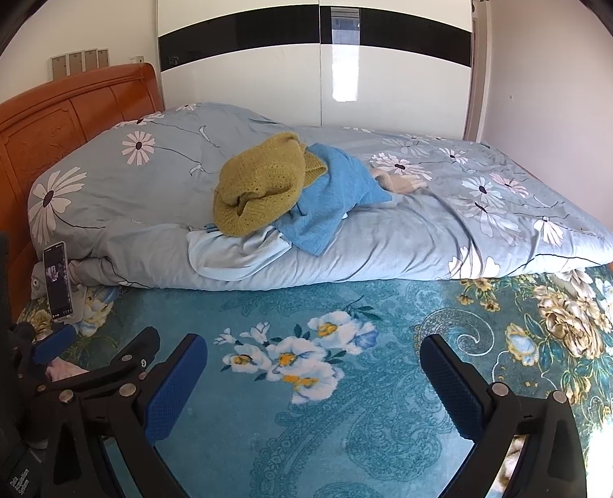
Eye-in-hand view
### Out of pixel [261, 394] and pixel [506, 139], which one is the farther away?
Pixel [506, 139] is more distant.

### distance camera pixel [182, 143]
Close to 79.8 cm.

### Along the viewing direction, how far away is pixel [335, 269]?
Looks like 41.7 cm.

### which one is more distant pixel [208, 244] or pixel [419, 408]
My answer is pixel [208, 244].

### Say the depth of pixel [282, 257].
Pixel [282, 257] sits about 43.3 cm away.

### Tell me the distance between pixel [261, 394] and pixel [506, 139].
Looks like 321.7 cm.

